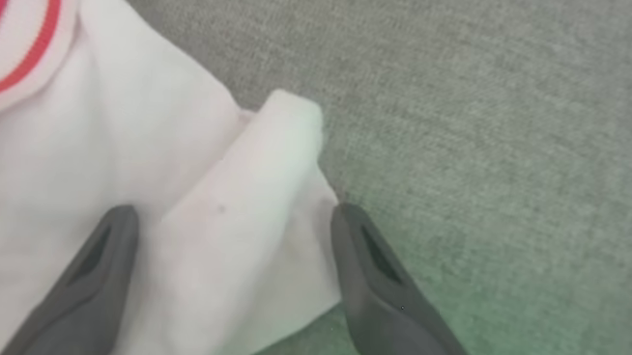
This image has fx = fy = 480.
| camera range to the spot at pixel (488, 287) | 124 mm |
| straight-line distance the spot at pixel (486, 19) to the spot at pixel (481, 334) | 82 mm |
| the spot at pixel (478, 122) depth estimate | 132 mm |
